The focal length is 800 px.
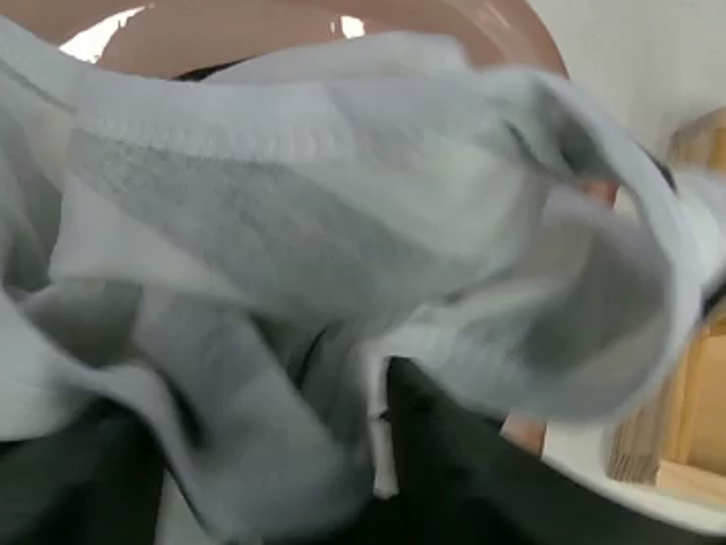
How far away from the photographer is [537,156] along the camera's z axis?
139 millimetres

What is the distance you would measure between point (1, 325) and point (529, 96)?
0.094m

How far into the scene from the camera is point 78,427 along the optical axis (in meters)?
0.102

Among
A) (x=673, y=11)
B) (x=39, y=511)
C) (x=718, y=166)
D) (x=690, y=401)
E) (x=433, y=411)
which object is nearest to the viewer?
(x=39, y=511)

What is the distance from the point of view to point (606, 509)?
0.079 metres

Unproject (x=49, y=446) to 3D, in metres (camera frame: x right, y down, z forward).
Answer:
(-0.039, 0.021, 0.095)

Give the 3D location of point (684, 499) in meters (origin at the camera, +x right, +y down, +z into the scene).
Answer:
(0.181, 0.128, 0.465)

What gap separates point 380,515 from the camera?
0.447 feet

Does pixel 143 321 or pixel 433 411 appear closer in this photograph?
pixel 433 411

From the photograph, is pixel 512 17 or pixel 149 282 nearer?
pixel 149 282

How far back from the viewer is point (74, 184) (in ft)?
0.437

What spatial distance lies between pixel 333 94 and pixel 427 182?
0.072 ft

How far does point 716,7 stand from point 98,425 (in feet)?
1.973

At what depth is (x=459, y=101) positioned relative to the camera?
0.134m

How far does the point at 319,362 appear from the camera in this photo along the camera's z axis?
14.4cm

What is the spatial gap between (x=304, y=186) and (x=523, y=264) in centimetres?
4.4

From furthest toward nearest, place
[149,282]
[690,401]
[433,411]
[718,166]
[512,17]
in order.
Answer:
[718,166], [690,401], [512,17], [149,282], [433,411]

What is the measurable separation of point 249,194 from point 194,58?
351 millimetres

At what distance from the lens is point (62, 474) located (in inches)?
3.35

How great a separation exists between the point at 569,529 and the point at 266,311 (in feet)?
0.263

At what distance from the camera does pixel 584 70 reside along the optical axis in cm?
55.4

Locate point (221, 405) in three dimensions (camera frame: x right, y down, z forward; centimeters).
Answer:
(-2.4, 2.2, 13.3)

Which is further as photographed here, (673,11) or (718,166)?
(673,11)
